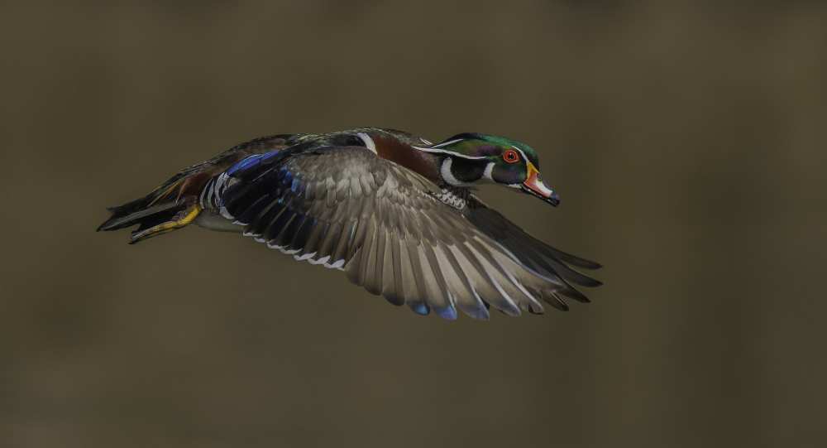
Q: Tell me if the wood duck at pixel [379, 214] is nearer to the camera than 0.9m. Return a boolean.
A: False
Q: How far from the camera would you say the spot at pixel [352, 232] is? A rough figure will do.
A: 1.9m.
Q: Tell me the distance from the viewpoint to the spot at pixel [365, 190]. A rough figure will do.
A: 1.9m.
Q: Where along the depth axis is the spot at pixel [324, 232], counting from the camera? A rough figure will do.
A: 1.9m.
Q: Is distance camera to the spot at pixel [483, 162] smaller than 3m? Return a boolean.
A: True
